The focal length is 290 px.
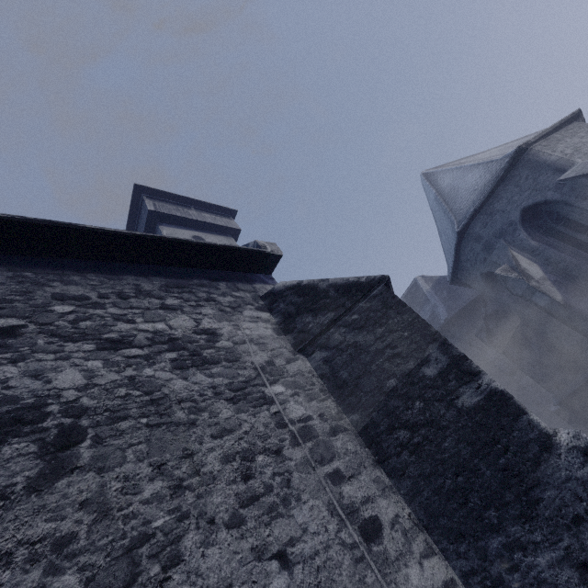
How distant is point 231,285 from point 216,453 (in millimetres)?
2941

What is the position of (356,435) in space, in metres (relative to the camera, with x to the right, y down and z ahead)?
(0.74, 1.67, 3.47)

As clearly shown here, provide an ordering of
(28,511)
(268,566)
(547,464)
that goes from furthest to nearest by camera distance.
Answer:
(547,464), (268,566), (28,511)

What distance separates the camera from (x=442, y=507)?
9.42 feet

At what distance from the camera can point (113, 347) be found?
3.10 m

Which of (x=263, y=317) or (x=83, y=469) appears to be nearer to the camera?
(x=83, y=469)

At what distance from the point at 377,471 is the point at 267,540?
56.4 inches

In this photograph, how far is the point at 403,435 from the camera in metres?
3.28

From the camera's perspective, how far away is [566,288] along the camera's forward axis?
7922 mm

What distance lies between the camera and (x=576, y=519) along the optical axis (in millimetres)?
2477

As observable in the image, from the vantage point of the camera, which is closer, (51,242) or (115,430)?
(115,430)

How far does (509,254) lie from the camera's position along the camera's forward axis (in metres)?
8.98

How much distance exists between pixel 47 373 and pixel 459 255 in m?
12.1

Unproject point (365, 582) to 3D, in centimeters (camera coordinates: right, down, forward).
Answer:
(55, 225, 229)

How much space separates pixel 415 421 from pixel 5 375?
3937 millimetres

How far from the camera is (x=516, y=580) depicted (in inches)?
96.8

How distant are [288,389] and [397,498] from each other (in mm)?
1584

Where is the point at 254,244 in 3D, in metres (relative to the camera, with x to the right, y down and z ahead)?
(-0.76, -0.95, 5.69)

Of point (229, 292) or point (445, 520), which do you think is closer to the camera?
point (445, 520)

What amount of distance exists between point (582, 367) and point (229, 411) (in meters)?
11.5

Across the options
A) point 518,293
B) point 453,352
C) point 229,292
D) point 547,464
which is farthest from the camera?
point 518,293

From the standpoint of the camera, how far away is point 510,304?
1041cm

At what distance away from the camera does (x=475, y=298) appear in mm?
14258
